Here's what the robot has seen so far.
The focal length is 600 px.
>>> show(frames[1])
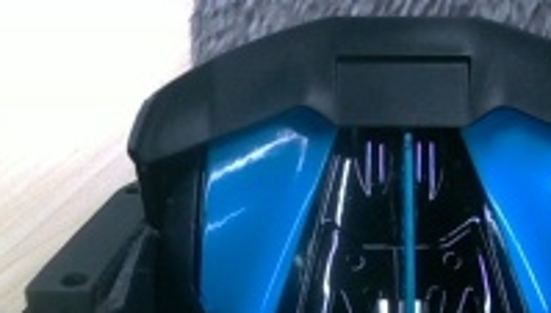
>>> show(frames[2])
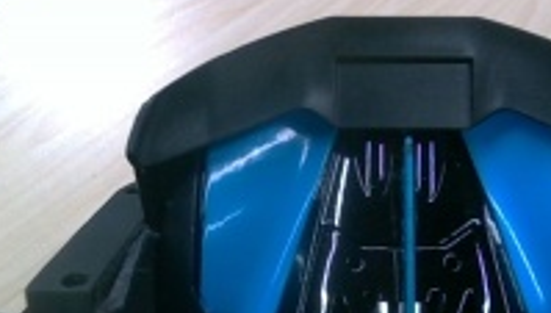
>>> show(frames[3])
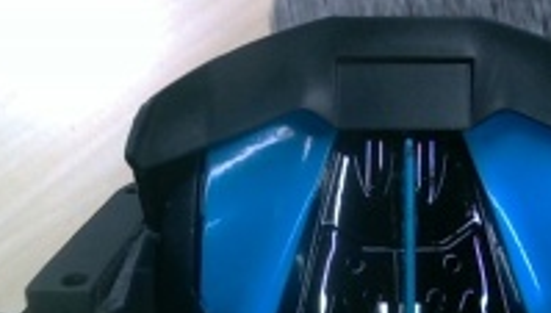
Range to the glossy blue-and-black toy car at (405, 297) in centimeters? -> The glossy blue-and-black toy car at (405, 297) is at a depth of 6.8 cm.
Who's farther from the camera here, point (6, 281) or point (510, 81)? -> Between point (6, 281) and point (510, 81), the more distant from the lens is point (6, 281).
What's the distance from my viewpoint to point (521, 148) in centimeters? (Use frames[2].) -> Point (521, 148) appears at a camera distance of 7.0 cm.
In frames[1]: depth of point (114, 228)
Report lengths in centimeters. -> Relative to the camera, point (114, 228) sits at a depth of 8.1 cm.
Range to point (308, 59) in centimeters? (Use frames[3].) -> The camera sees point (308, 59) at a depth of 7.1 cm.
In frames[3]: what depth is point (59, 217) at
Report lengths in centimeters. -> The range from the camera to point (59, 217) is 25.4 cm.
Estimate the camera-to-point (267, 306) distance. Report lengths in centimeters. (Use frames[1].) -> In camera coordinates, point (267, 306) has a depth of 7.3 cm.
